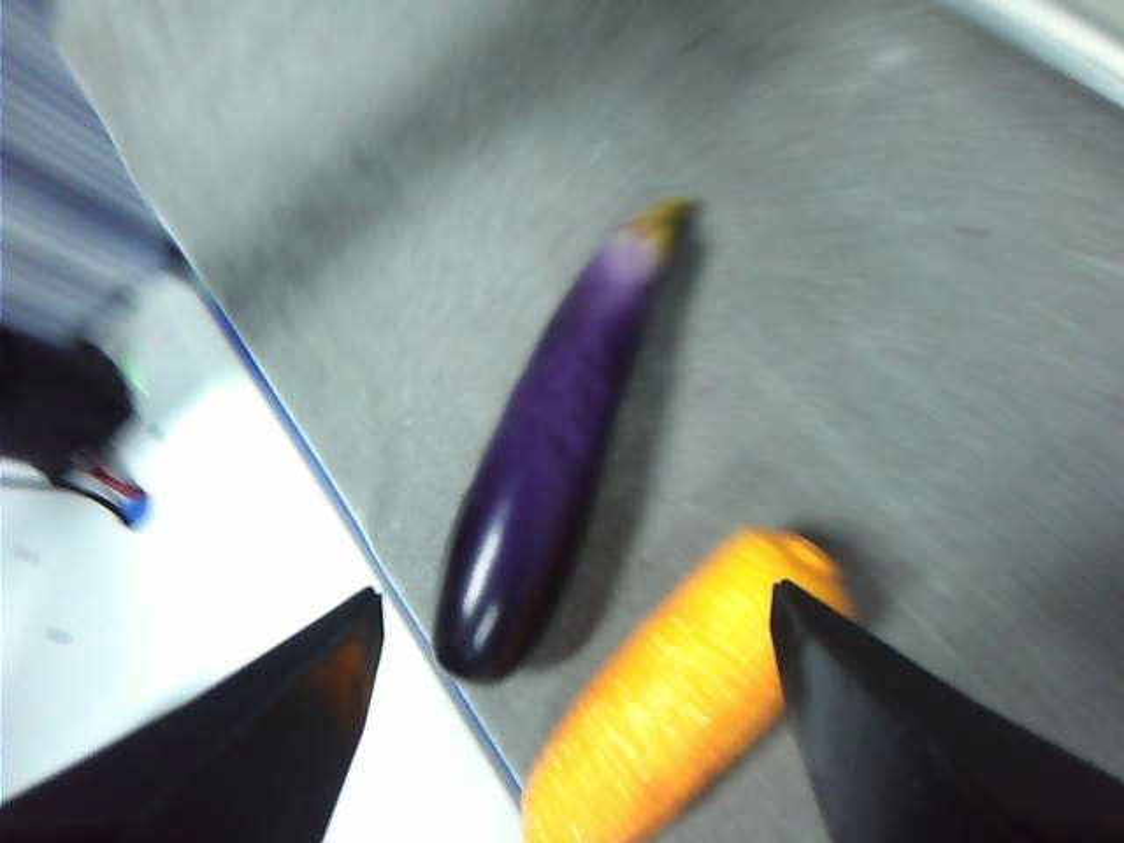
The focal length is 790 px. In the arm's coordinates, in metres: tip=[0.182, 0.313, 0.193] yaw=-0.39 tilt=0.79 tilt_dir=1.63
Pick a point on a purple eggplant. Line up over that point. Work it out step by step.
Purple eggplant: at (520, 518)
Where the gripper would land: (740, 646)
Gap right in the picture ~ -0.072 m
Gap up in the picture ~ 0.041 m
Picture right, in the arm's axes = (cos(yaw), sin(yaw)) = (cos(-0.39), sin(-0.39)) = (0.925, -0.380)
Picture up, in the arm's axes = (-sin(yaw), cos(yaw)) = (0.380, 0.925)
Move = gap right * picture right + gap up * picture up = -0.072 * (0.925, -0.380) + 0.041 * (0.380, 0.925) = (-0.051, 0.065) m
Goal = tip + move = (0.182, 0.313) + (-0.051, 0.065) = (0.131, 0.378) m
Distance to move = sqrt((-0.051)**2 + 0.065**2) = 0.083 m
Lined up before moving (within 0.02 m)? 0.083 >= 0.02, so no
